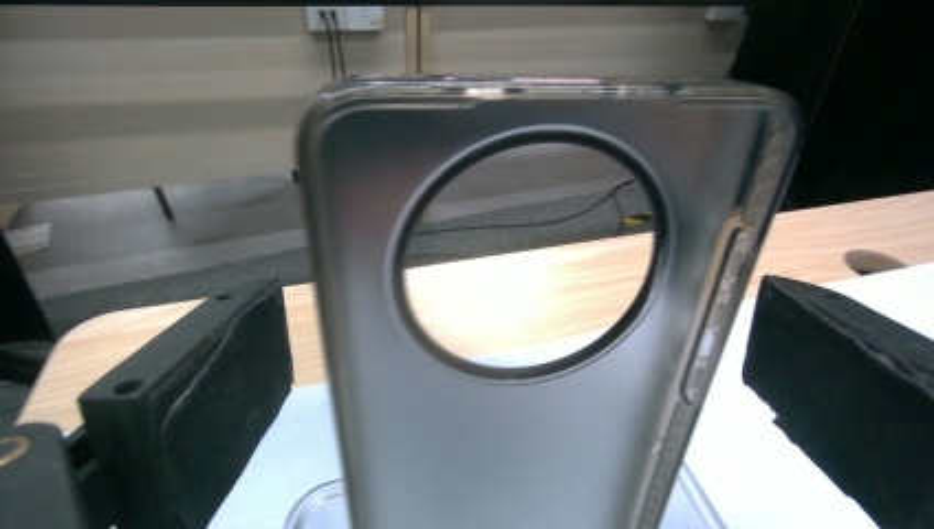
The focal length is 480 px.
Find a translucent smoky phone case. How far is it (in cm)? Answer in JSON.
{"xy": [540, 446], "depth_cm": 10.6}
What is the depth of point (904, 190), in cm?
118.5
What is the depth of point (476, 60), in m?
1.314
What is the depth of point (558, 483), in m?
0.114
